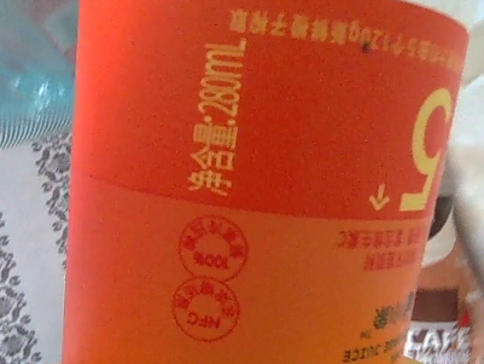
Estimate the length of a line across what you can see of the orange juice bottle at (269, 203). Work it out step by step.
True span ≈ 5.3 cm
Edges: (72, 194), (432, 211)
Apparent span = √((432 − 72)² + (211 − 194)²) = 360 px
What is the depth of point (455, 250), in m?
0.238
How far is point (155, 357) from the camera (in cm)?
6.3
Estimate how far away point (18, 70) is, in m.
0.243
